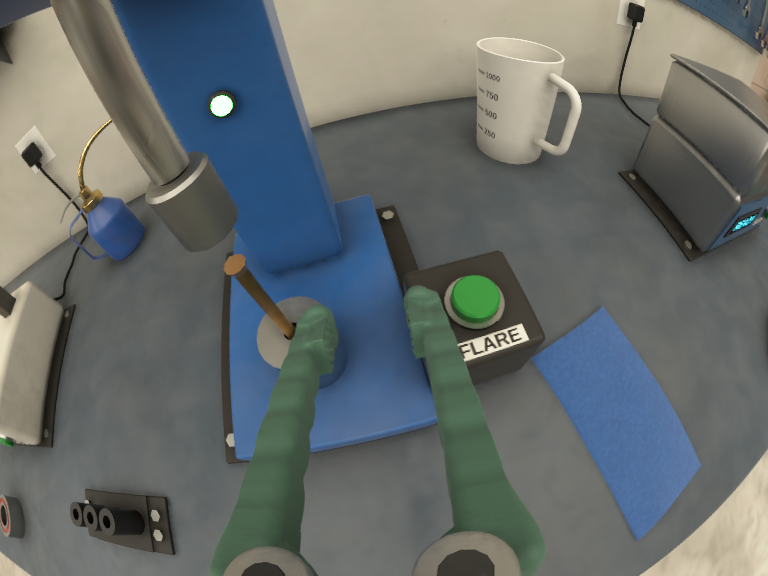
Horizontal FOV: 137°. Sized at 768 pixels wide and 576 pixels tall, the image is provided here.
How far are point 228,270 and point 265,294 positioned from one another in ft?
0.094

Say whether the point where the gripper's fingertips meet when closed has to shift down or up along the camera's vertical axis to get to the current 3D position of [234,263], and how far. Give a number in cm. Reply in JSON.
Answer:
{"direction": "up", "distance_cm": 2.8}

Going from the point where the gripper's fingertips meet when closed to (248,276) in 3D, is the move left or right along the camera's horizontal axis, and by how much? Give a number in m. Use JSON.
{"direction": "left", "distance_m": 0.058}

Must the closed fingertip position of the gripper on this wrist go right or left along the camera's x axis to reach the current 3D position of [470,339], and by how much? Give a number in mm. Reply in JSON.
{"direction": "right", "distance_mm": 62}

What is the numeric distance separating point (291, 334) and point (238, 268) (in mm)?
72

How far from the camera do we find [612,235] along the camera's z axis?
1.007 feet

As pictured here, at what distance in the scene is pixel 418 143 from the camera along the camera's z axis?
1.413 ft

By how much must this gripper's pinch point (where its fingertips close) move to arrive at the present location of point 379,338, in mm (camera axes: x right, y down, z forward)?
(4, 23, 73)

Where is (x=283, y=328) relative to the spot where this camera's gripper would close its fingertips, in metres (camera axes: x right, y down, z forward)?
(-0.054, 0.008, 0.015)

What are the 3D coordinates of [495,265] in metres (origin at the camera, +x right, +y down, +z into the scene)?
(0.081, -0.016, 0.221)

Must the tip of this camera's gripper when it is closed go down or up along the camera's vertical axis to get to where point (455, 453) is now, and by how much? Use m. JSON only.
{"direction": "down", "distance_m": 0.021}

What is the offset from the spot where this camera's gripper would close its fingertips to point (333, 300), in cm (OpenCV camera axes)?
(-3.5, -0.6, 9.7)

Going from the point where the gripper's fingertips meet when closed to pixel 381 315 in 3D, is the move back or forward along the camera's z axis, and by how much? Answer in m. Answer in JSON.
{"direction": "forward", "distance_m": 0.084}

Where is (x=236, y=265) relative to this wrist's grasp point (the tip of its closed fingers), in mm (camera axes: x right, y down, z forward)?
(-61, -27, -35)

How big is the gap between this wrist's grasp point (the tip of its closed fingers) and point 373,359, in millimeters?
75

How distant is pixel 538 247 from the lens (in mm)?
310

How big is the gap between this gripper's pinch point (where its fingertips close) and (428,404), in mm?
87

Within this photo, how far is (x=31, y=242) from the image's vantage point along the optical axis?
16.93 inches

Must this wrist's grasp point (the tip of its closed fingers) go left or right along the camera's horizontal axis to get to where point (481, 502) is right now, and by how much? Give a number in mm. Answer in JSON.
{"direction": "right", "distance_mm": 26}
